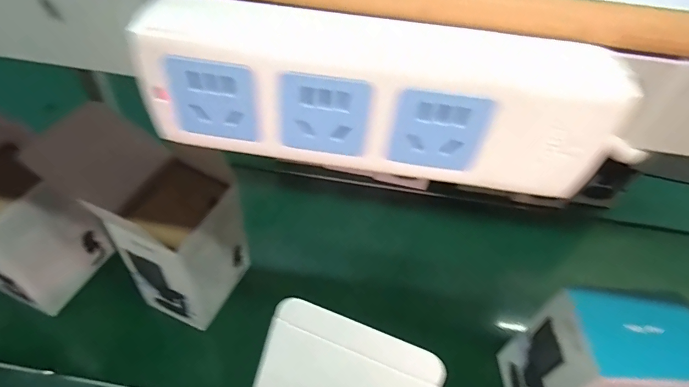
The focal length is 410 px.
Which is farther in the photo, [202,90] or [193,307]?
[193,307]

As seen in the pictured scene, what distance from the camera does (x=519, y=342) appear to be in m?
0.642

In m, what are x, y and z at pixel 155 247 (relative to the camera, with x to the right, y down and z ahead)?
(-0.248, 0.071, 0.526)

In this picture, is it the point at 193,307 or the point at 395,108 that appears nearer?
the point at 395,108

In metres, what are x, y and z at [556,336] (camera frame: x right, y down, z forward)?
(0.274, 0.186, 0.543)

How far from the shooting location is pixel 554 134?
0.480ft

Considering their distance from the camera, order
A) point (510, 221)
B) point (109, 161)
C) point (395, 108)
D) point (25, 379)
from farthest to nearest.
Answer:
1. point (510, 221)
2. point (109, 161)
3. point (25, 379)
4. point (395, 108)

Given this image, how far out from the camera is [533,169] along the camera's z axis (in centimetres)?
15.8

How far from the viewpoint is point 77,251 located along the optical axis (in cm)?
65.9

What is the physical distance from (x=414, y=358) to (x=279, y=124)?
0.251 m

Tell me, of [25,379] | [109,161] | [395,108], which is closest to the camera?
[395,108]

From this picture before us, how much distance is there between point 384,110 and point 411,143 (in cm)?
1.8

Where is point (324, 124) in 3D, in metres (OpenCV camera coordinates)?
(-0.008, -0.026, 0.154)

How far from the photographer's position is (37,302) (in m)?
0.644

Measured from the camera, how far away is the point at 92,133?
2.200 feet

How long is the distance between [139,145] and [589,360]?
0.768 m

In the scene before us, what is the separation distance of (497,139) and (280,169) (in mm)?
779

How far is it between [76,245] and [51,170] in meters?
0.135

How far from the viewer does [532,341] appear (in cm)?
59.9

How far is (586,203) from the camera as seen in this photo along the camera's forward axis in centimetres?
93.8

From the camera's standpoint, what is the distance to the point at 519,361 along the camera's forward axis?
24.82 inches

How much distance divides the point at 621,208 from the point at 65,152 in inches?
44.63
